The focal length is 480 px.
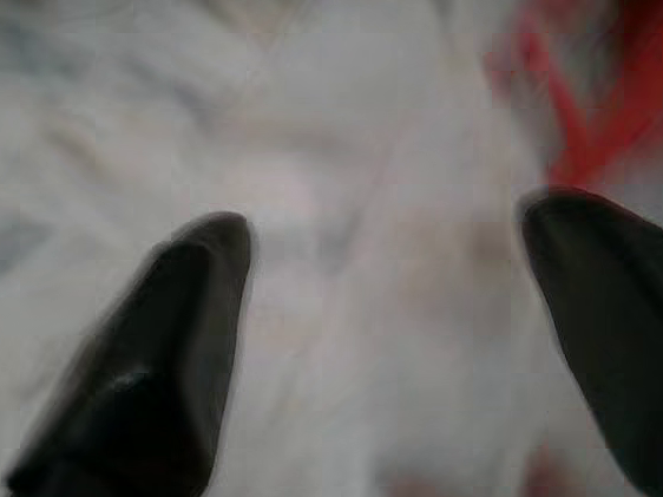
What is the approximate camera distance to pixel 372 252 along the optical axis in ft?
2.638

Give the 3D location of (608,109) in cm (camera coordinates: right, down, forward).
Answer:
(44.1, -22.3, 75.8)

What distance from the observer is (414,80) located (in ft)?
3.068

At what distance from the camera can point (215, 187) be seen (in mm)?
817

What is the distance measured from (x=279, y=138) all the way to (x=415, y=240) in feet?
1.005

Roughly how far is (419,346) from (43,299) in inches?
24.08

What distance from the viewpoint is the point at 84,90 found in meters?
0.871

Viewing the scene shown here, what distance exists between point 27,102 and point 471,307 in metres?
0.877

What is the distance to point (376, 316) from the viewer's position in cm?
77.2

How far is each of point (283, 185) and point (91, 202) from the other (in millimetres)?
330

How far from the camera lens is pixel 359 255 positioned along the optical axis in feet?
2.626

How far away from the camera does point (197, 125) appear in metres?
0.857

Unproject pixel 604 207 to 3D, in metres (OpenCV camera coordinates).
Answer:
(0.048, -0.007, 0.084)

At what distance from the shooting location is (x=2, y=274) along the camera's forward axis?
2.511 ft

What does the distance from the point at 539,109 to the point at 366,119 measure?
346 mm

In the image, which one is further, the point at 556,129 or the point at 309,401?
the point at 556,129

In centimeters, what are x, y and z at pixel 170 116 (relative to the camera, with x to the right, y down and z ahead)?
(-29.7, -24.4, 86.1)

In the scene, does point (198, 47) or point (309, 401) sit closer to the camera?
point (309, 401)

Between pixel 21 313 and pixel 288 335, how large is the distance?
43.2 cm

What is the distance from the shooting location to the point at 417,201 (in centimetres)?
83.9
